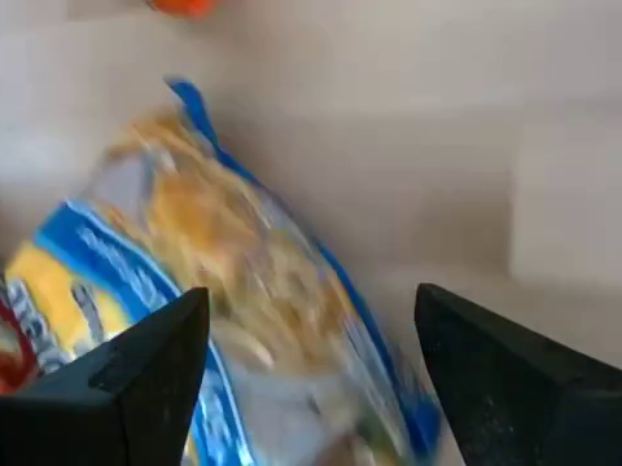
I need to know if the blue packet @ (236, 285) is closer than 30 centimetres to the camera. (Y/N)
Y
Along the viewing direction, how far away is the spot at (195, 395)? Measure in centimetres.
8.5
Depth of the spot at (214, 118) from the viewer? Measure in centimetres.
15.3
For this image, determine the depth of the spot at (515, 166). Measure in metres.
0.125
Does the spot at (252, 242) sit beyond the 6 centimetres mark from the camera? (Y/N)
Y
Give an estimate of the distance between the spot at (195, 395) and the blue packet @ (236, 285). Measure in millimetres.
34
